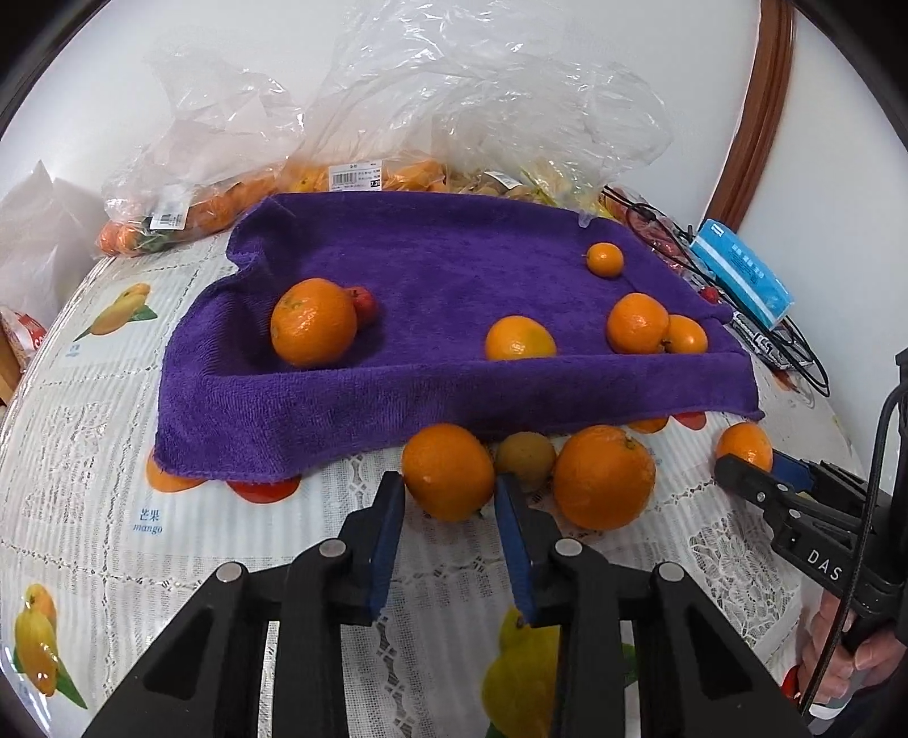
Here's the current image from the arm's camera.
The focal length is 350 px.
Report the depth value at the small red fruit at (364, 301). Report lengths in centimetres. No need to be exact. 17cm
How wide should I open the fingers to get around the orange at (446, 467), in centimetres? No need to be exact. 3cm
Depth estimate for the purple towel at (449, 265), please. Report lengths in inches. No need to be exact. 9in
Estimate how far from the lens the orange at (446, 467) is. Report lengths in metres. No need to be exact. 0.11m
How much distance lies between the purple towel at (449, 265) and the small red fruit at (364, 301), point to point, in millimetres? 94mm
